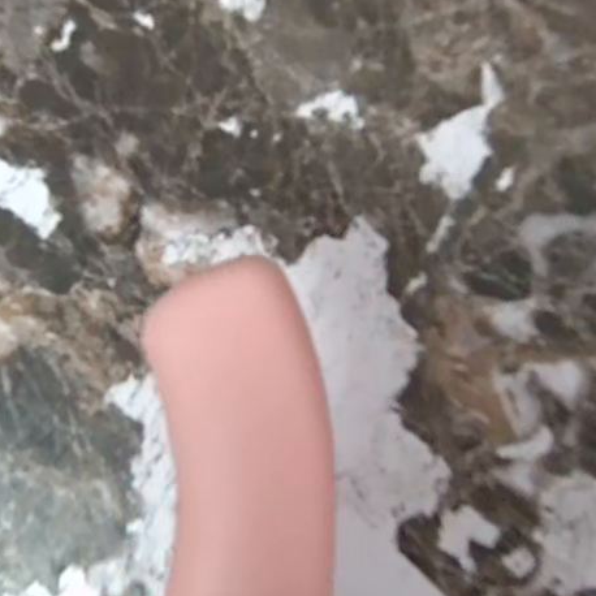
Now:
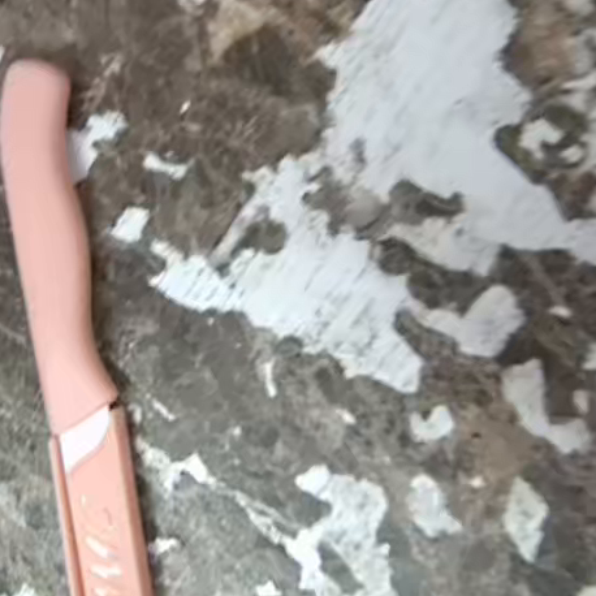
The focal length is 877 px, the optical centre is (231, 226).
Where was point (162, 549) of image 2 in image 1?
out of view
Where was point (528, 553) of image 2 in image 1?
out of view
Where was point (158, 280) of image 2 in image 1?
out of view
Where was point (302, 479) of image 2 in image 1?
out of view
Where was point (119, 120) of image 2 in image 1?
out of view
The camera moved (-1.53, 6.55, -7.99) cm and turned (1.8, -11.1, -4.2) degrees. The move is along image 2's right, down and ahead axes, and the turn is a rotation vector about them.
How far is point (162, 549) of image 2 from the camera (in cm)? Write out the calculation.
In image 1: out of view, so can't triangulate
Depth ~ 21.2 cm
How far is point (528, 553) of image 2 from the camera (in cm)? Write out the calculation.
In image 1: out of view, so can't triangulate
Depth ~ 18.7 cm
